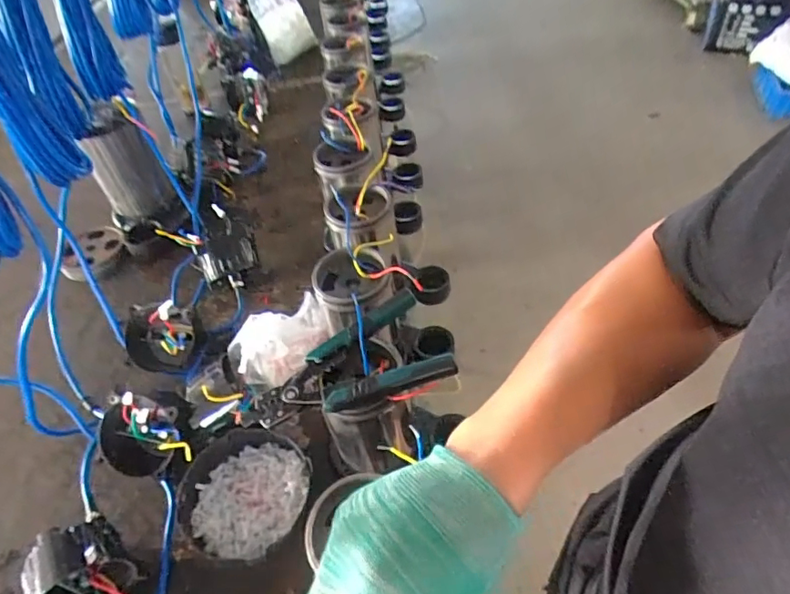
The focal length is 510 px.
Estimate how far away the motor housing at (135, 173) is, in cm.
87.3
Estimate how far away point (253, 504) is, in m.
0.570
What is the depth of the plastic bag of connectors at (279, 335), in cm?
68.0
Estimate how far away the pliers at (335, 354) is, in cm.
49.2
